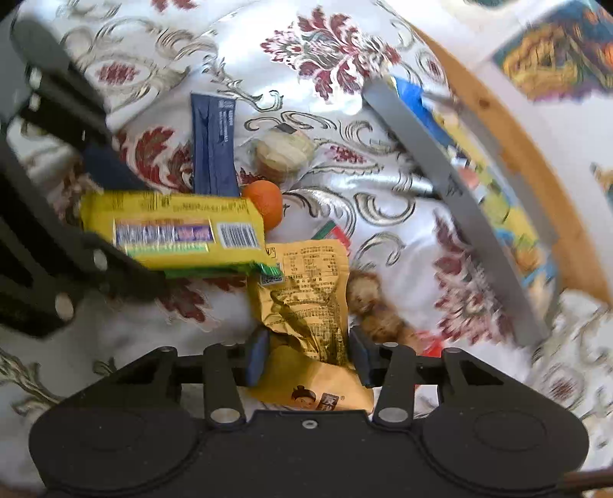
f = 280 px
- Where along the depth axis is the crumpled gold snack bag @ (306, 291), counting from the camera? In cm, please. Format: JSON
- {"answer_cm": 14.1}
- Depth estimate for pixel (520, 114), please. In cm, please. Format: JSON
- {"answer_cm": 38.1}
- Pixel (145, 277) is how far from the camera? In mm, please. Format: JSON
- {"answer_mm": 107}
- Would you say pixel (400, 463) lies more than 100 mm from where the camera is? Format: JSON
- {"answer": false}
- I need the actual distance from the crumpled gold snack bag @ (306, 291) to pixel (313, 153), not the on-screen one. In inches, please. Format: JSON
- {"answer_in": 5.4}
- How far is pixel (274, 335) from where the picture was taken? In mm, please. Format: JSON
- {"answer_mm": 135}
